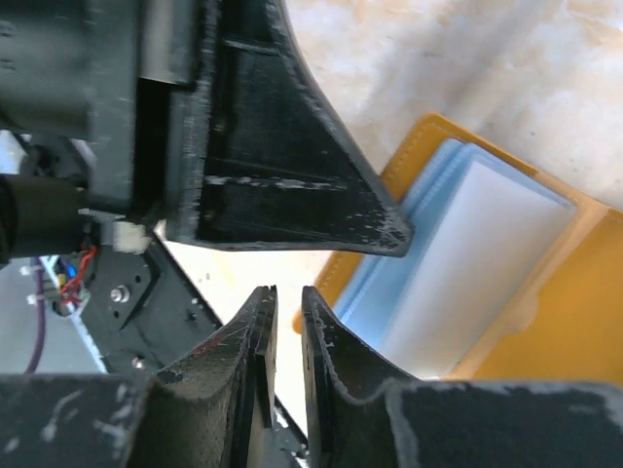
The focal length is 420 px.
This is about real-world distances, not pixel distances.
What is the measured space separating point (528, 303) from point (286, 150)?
125 mm

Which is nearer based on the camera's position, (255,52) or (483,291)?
(255,52)

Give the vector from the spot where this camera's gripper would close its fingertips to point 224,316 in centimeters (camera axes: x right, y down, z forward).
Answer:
(-4.9, 3.3, 13.0)

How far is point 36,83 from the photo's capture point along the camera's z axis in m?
0.110

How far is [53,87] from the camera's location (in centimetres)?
11.0

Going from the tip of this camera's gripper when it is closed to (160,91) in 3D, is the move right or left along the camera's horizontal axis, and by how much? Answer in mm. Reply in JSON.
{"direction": "left", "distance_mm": 31}

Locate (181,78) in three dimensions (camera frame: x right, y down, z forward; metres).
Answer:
(-0.032, -0.038, 0.103)

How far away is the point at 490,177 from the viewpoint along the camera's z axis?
148 millimetres

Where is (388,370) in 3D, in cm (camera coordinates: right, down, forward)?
(1.4, 2.5, 7.9)

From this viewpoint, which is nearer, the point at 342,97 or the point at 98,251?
the point at 342,97

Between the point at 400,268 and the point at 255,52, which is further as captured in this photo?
the point at 400,268

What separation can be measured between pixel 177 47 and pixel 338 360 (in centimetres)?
8.0

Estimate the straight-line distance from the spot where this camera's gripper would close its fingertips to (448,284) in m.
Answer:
0.061

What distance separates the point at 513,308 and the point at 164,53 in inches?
6.59

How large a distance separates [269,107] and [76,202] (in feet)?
0.851

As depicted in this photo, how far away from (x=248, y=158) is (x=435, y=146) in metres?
0.067

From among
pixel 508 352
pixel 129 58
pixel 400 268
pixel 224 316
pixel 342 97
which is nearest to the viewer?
pixel 129 58

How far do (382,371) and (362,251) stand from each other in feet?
0.257

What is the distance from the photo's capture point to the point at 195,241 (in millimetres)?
135

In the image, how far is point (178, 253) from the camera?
0.297 m

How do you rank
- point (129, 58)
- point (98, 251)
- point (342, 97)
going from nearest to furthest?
point (129, 58), point (342, 97), point (98, 251)

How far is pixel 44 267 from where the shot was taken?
0.392 m

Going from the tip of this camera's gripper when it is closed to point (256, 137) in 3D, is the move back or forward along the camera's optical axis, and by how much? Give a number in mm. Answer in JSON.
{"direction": "back", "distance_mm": 21}

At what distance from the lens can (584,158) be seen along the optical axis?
0.173m

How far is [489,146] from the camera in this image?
0.501 ft

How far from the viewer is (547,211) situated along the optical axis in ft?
0.534

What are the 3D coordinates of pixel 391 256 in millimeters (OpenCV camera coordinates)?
(29, 8, 155)
